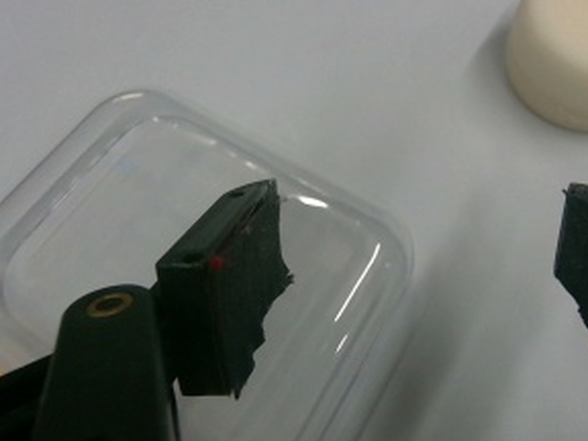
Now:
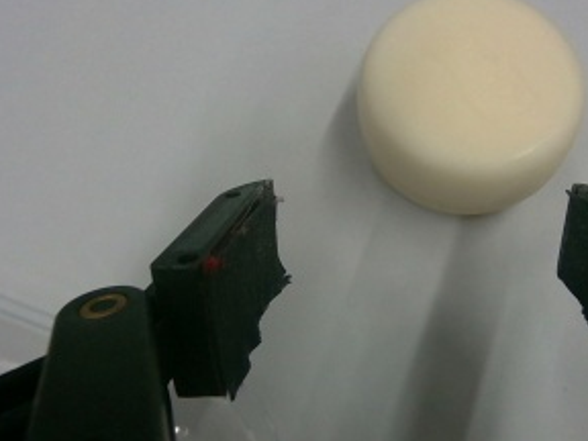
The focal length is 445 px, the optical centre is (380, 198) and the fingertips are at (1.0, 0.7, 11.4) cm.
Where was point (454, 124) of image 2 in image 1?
out of view
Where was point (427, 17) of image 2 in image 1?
out of view
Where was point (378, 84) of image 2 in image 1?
[542, 2]
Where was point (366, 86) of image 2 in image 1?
[531, 3]
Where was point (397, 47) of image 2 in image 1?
out of view
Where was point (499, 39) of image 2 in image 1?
out of view
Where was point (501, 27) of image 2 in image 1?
out of view
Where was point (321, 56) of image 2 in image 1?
[476, 0]
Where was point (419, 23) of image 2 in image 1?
out of view
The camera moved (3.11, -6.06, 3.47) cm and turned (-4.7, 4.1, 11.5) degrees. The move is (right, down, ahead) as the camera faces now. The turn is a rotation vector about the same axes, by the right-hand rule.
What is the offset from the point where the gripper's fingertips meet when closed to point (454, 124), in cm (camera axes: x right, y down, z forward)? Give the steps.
Same point in image 1: out of view, so can't triangulate
Estimated depth: about 11.6 cm
Right of the camera = (x - centre x) * depth / focal length = (454 - 380) * 11.6 / 445 = 1.9 cm
Down from the camera = (y - centre y) * depth / focal length = (124 - 198) * 11.6 / 445 = -1.9 cm
From the fingertips = (right, down, depth) - fingertips = (1.9, -1.9, 11.6) - (1.0, 0.7, 11.4) = (0.9, -2.6, 0.2) cm
Between the fingers? no
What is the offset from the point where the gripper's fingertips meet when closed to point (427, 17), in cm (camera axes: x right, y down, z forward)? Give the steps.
Same point in image 1: out of view, so can't triangulate
Estimated depth: about 12.8 cm
Right of the camera = (x - centre x) * depth / focal length = (427 - 380) * 12.8 / 445 = 1.4 cm
Down from the camera = (y - centre y) * depth / focal length = (17 - 198) * 12.8 / 445 = -5.2 cm
From the fingertips = (right, down, depth) - fingertips = (1.4, -5.2, 12.8) - (1.0, 0.7, 11.4) = (0.4, -5.9, 1.4) cm
Between the fingers? no
